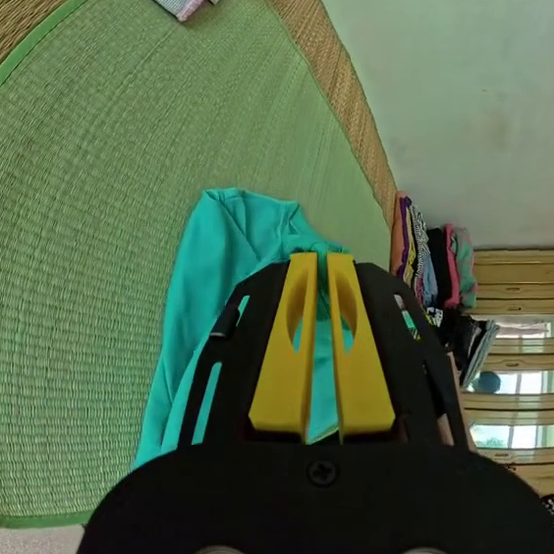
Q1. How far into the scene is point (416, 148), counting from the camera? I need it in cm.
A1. 101.2 cm

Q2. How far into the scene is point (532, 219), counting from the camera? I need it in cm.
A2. 118.2 cm

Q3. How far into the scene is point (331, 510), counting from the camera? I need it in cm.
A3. 4.2 cm

